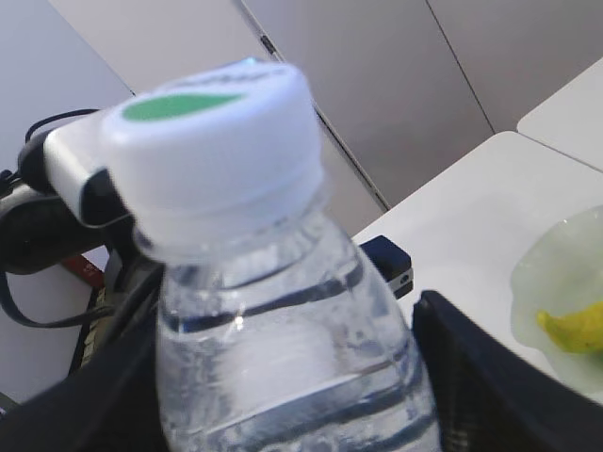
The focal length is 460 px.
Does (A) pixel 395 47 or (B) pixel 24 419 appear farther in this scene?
(A) pixel 395 47

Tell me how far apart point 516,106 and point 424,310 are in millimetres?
1526

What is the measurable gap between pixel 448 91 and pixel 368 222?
1.537ft

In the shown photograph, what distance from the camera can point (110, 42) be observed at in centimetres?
119.7

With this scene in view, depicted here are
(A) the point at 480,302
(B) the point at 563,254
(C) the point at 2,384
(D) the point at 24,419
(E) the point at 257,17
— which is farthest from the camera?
(C) the point at 2,384

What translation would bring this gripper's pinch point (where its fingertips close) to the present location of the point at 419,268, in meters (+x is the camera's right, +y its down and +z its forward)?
(0.174, 0.064, 0.567)

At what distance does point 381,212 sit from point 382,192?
0.064 metres

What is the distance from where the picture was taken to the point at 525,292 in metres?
0.503

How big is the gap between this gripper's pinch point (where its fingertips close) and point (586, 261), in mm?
506

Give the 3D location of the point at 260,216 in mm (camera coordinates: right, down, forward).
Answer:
(-8, 1, 83)

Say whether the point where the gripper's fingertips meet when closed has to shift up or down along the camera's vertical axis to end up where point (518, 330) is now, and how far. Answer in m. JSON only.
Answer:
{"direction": "down", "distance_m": 0.097}

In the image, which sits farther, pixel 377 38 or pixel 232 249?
pixel 377 38

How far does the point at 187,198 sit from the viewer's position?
7.9cm

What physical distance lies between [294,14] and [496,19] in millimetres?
571

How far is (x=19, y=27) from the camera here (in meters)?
1.311

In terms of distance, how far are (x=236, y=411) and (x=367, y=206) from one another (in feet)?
4.646

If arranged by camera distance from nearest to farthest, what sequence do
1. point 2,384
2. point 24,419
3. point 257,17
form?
point 24,419 < point 257,17 < point 2,384

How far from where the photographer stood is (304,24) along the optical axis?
123.0cm

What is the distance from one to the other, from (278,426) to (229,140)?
0.049 m

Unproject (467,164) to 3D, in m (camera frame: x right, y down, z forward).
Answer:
(0.282, -0.076, 0.798)

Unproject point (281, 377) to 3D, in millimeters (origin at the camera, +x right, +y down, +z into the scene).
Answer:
(-4, 29, 80)

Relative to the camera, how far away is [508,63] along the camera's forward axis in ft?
4.524

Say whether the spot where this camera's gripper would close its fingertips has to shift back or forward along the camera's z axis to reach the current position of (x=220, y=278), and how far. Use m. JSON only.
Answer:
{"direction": "back", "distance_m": 0.037}

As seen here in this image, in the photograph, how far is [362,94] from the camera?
4.390 feet

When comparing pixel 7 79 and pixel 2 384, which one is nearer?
pixel 7 79

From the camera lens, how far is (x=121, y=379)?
0.078 metres

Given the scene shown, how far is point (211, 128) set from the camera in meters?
0.077
